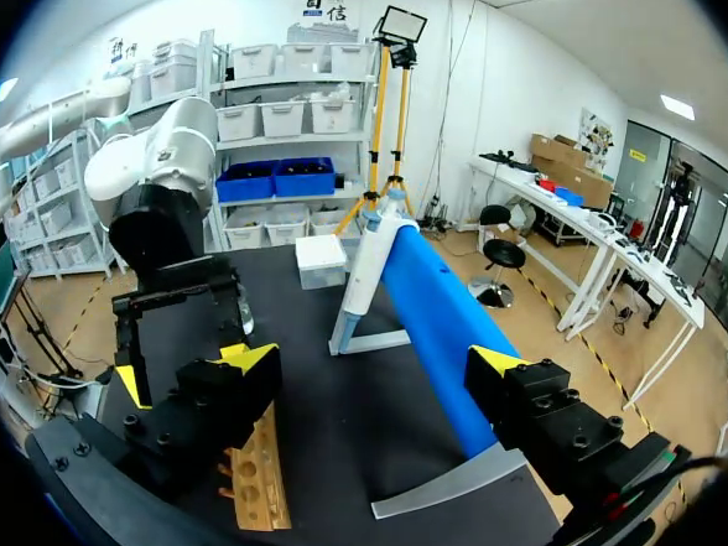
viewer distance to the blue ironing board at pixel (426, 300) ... 201mm
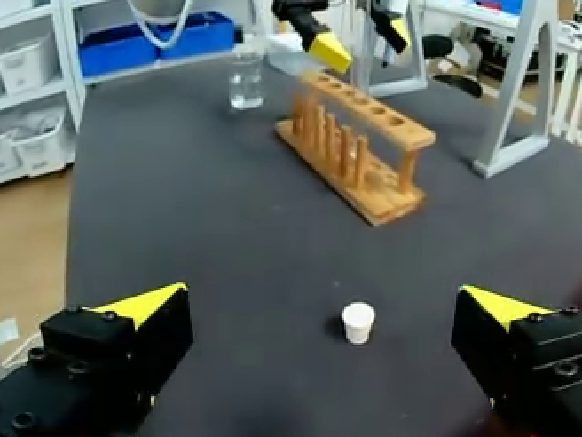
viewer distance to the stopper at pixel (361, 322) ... 245mm
